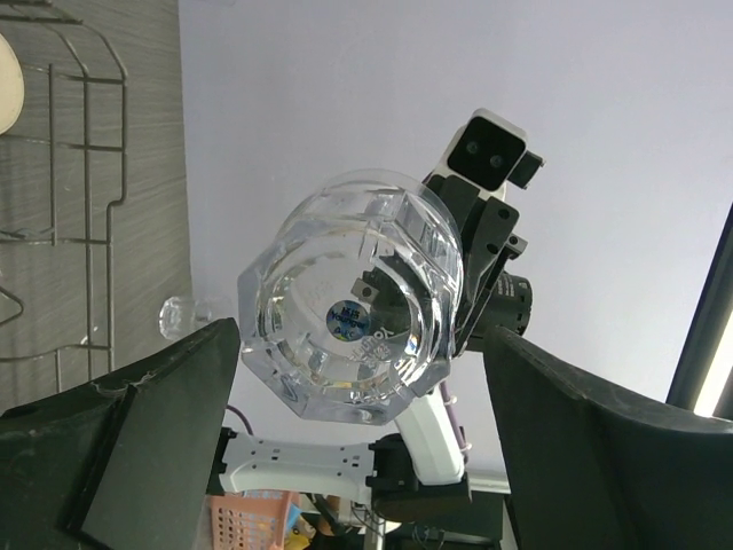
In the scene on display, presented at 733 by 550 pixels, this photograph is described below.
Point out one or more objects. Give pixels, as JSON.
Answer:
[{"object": "clear cup", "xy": [349, 304]}]

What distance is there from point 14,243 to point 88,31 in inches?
9.39

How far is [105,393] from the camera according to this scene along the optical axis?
81 millimetres

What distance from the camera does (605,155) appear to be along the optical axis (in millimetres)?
728

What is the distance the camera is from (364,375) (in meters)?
0.130

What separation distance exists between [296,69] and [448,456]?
0.610m

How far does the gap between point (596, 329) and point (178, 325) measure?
73.7 cm

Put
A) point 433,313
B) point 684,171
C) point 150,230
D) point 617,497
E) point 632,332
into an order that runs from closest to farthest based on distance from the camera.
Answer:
point 617,497 → point 433,313 → point 150,230 → point 684,171 → point 632,332

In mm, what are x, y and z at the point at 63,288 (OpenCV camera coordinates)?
(-315, 12, 460)

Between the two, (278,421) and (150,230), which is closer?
(150,230)

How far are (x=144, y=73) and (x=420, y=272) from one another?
1.984ft

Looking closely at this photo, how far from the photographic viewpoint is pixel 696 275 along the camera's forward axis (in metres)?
0.783

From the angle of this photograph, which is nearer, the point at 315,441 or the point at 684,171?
the point at 684,171

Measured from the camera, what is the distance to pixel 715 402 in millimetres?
1876

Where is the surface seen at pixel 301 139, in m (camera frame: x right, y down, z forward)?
(-0.109, -0.230, 0.751)

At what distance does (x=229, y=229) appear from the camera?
81.0 centimetres

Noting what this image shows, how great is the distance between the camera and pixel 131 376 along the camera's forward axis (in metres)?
0.092

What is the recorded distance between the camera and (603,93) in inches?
27.53
